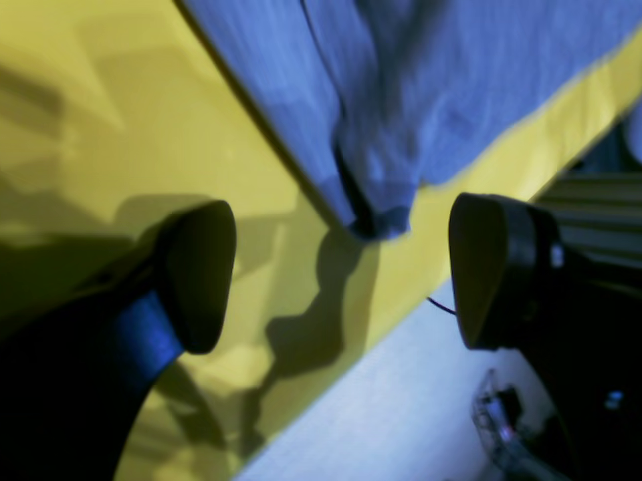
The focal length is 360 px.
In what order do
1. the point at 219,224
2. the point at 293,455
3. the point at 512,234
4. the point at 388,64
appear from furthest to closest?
1. the point at 293,455
2. the point at 388,64
3. the point at 219,224
4. the point at 512,234

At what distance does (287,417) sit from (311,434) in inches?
51.38

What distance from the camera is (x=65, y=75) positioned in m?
0.10

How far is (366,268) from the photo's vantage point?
6.23 inches

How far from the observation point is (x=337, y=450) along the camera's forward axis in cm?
136.6

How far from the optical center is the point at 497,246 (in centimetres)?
7.3

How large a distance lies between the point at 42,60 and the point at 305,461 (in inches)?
58.06

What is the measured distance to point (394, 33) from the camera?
0.476 ft

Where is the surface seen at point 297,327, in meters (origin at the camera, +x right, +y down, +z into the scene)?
(-0.009, 0.035, 0.148)

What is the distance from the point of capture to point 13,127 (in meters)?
0.10

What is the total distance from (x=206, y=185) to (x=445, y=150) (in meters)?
0.11

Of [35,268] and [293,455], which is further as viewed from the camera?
[293,455]

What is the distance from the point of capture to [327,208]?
0.15 metres

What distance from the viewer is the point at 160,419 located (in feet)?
0.42

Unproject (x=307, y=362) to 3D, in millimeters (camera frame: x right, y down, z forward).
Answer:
(-5, 51, 153)

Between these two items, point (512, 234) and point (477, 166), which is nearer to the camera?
point (512, 234)

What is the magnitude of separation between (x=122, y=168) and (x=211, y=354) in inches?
2.71
